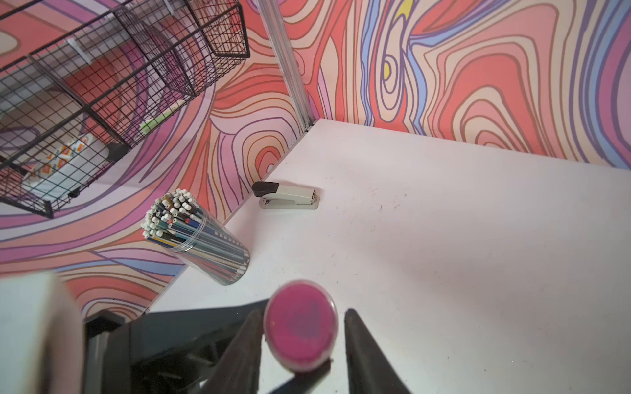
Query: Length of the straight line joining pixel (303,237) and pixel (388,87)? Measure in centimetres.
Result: About 36.7 centimetres.
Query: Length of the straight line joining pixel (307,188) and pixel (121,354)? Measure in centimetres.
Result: About 40.0 centimetres.
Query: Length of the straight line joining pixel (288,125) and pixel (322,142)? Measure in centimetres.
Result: About 14.3 centimetres.
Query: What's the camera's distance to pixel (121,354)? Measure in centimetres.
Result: About 9.8 centimetres.
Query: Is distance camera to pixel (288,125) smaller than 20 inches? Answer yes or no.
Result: No.
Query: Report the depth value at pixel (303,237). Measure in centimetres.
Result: About 44.9 centimetres.
